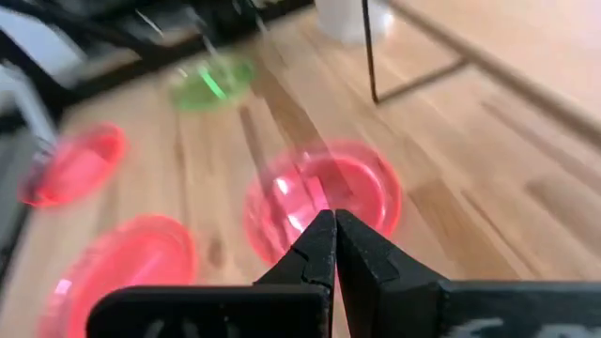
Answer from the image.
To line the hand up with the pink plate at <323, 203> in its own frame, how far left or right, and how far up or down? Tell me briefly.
It's 6 millimeters to the right and 88 millimeters down.
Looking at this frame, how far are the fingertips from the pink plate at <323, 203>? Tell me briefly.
The gap is 207 millimeters.
